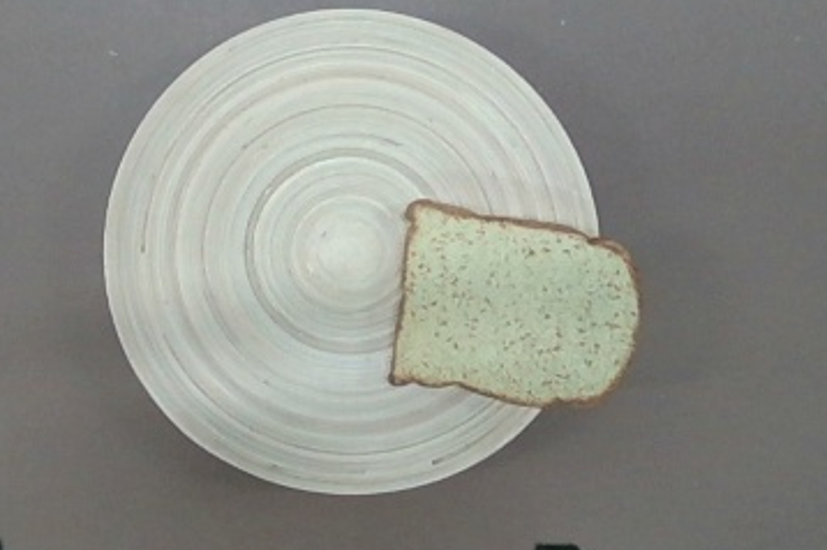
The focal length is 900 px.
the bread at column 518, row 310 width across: 0.14 meters
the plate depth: 0.56 meters
